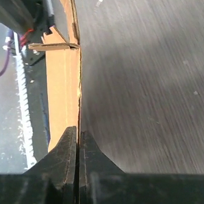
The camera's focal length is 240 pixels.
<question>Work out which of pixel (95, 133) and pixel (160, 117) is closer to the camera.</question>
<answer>pixel (160, 117)</answer>
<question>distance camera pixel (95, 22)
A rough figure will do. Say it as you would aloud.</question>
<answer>thirty-five centimetres</answer>
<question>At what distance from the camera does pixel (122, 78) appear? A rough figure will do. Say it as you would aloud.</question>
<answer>thirty centimetres</answer>
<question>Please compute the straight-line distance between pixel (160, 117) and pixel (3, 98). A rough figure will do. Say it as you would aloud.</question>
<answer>thirty-six centimetres</answer>
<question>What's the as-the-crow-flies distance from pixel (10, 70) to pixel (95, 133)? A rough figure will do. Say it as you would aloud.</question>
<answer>twenty-eight centimetres</answer>
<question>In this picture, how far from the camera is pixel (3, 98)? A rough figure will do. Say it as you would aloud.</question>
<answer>fifty centimetres</answer>
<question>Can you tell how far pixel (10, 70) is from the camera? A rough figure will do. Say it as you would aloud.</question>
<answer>forty-nine centimetres</answer>
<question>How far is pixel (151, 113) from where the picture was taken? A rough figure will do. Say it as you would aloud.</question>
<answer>twenty-seven centimetres</answer>
